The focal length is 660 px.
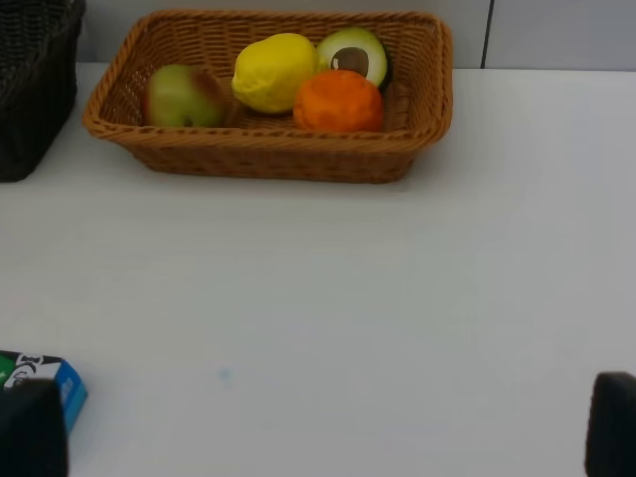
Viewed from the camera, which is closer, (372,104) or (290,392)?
(290,392)

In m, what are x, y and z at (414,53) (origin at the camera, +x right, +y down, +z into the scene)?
(0.090, -0.173, 0.622)

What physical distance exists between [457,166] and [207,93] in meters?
0.218

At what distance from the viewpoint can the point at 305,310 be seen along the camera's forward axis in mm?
466

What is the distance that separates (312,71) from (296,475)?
0.340m

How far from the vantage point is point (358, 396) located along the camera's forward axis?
417 mm

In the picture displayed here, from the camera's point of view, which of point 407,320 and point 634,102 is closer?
point 407,320

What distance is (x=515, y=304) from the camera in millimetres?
461

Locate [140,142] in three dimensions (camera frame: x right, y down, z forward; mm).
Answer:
(-137, -74, 509)

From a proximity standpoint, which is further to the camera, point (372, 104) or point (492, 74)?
point (492, 74)

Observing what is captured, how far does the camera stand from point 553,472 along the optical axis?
0.378 m

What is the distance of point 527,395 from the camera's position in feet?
1.353

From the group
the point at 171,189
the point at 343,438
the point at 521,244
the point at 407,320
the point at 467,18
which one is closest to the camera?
the point at 343,438

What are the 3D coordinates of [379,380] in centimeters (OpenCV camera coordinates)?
(3.9, 9.1, 42.4)

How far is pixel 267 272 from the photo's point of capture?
492 mm

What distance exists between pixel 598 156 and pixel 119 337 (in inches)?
16.22

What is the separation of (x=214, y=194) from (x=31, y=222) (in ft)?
0.492

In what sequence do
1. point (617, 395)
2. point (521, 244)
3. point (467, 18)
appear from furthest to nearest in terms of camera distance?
1. point (467, 18)
2. point (521, 244)
3. point (617, 395)

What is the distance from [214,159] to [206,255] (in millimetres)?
84

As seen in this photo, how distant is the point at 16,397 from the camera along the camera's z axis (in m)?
0.103

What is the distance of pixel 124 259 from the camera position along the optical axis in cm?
50.9

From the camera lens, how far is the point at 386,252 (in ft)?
1.646

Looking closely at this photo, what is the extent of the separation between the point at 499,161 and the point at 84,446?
390 millimetres
